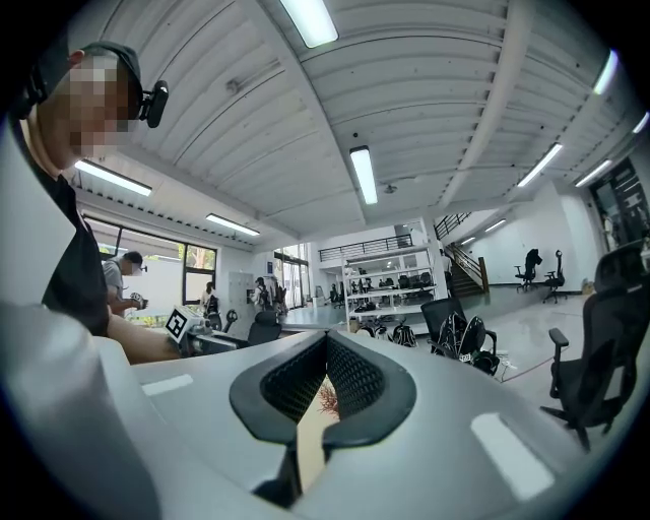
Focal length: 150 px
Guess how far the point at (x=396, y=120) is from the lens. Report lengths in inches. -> ~50.1 inches
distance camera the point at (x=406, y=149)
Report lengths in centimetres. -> ~169.5 centimetres
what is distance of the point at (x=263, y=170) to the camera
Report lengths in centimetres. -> ~189.6 centimetres
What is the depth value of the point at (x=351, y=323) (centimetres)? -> ~302.4 centimetres
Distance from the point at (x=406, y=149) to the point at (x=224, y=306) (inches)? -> ~199.0 inches
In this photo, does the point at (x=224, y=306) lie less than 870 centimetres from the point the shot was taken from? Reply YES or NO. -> YES
